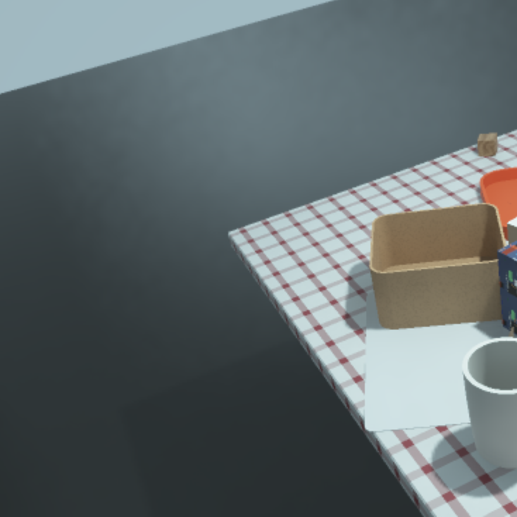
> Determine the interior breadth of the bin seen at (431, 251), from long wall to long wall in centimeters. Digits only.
14.3
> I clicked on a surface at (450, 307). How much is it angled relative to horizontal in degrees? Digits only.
90
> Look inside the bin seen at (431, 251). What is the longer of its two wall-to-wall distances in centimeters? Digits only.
16.2
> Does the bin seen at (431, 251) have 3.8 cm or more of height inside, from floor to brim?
yes
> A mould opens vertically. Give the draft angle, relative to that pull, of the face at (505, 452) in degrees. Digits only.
4
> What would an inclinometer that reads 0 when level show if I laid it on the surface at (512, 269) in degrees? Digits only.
90
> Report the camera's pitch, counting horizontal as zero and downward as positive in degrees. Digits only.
29
